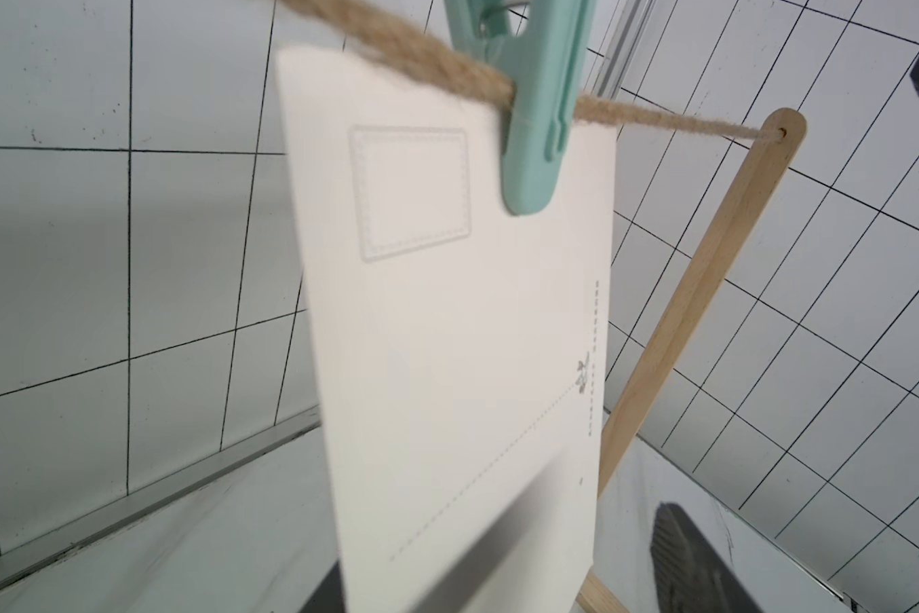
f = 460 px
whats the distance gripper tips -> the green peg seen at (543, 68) 83 mm
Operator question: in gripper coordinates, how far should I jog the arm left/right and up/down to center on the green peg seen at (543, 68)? right 4 mm and up 81 mm
